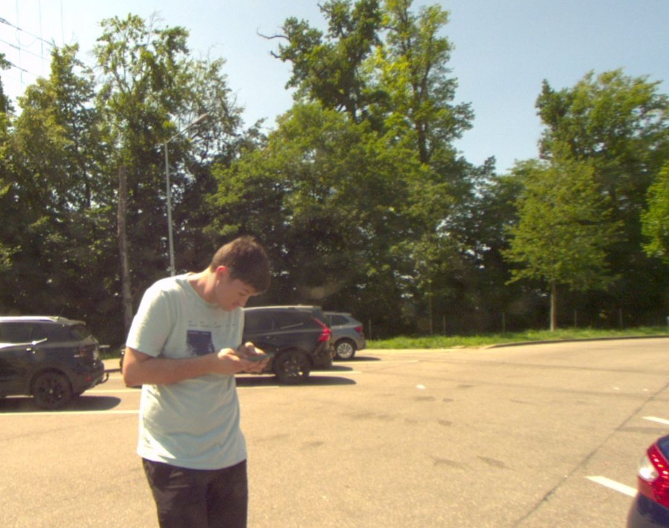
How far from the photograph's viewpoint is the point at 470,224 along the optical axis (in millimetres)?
39630

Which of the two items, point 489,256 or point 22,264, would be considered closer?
point 22,264

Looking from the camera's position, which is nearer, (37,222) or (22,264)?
(22,264)

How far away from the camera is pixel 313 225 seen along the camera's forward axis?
3023 cm

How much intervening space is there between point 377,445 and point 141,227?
21923mm

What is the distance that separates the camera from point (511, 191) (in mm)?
40259

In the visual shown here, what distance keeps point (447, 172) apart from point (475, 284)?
7189 millimetres

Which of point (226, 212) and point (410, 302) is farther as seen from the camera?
point (410, 302)

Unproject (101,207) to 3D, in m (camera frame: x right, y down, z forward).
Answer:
(-11.77, -3.03, 27.05)

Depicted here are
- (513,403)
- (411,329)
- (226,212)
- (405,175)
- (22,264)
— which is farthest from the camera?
(411,329)

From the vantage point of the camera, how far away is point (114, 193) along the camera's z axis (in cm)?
2983

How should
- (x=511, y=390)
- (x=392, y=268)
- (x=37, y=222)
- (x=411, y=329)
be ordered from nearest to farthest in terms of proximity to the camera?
(x=511, y=390), (x=37, y=222), (x=392, y=268), (x=411, y=329)

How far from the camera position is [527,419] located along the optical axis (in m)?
9.01

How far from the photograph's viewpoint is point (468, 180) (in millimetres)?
43572

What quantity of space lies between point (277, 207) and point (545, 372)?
64.5 ft

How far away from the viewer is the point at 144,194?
92.3 ft

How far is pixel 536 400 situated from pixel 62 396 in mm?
8197

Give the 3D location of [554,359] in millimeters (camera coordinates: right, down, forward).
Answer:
(6155, 2931, 19220)

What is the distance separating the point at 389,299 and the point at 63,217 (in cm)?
1885

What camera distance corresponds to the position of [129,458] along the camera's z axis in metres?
1.86

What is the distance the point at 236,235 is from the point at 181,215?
352 cm

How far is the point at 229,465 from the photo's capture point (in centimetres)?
205

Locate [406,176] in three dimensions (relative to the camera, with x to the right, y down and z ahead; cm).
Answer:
(326, -451, 3290)
